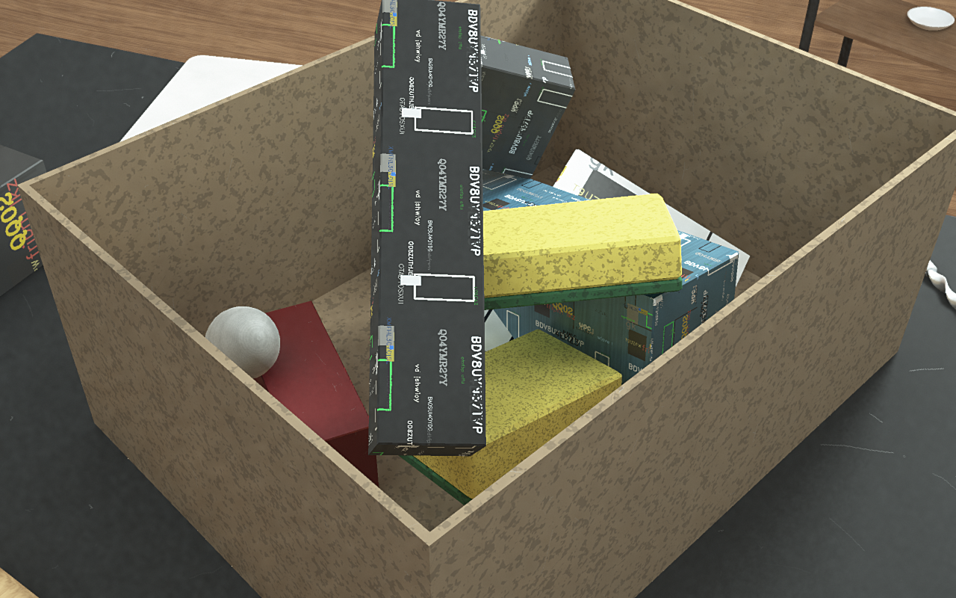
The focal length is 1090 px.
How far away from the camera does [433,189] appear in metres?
0.475

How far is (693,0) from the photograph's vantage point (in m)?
2.622

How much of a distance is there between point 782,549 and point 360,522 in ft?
0.892

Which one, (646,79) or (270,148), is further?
(646,79)

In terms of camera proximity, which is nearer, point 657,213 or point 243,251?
point 657,213

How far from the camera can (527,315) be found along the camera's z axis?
1.937ft

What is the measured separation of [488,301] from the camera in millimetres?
517

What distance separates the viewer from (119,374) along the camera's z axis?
55.6 centimetres

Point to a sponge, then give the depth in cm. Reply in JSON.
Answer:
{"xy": [579, 252], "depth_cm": 50.6}

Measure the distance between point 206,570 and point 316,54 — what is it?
6.476 feet

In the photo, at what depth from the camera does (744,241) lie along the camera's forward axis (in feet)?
2.434

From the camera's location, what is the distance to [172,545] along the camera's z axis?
57.7 cm

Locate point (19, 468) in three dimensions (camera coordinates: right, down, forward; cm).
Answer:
(-26.0, 9.6, 61.7)

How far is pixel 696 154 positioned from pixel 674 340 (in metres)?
0.233

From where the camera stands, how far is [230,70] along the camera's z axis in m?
0.964

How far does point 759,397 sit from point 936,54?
5.369 ft

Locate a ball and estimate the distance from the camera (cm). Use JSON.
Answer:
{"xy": [246, 338], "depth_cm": 56.6}

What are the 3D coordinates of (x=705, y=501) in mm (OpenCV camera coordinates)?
(118, 105, 562)

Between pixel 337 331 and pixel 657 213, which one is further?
pixel 337 331
